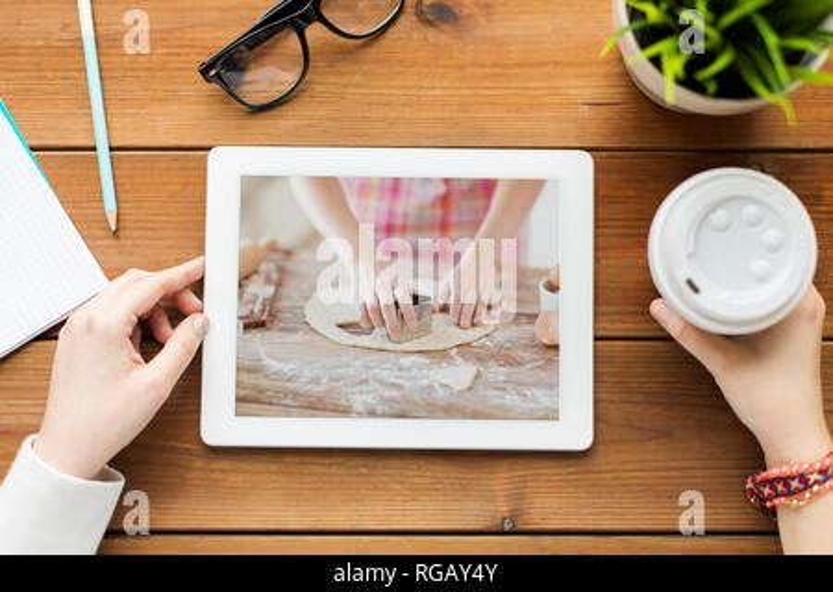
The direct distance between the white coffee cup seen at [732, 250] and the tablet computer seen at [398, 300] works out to 0.194 meters.
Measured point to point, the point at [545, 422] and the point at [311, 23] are 0.283 meters apart.
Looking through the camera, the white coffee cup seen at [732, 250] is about 0.496 meters away.
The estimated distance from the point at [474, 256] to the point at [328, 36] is 0.165 meters.
